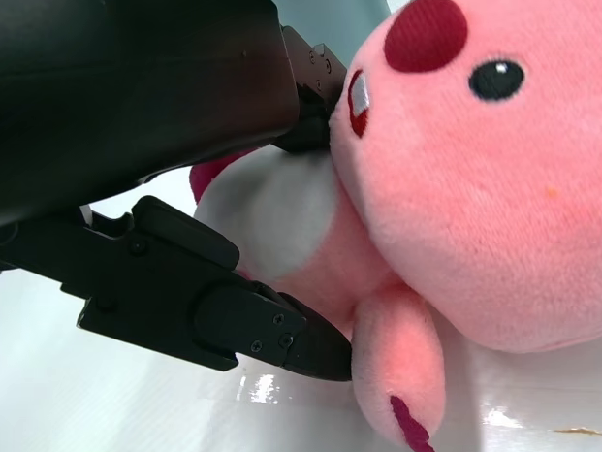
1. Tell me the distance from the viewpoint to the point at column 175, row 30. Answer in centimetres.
Roughly 6.5 cm from the viewpoint.
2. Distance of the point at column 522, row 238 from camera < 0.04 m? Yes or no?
no
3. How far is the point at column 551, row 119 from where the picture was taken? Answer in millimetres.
I'd estimate 73 mm.
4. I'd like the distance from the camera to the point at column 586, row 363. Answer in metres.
It's about 0.115 m away.
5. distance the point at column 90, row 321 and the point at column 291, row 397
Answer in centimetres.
Around 10.1 cm, point to point.
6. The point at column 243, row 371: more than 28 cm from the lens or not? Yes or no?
no
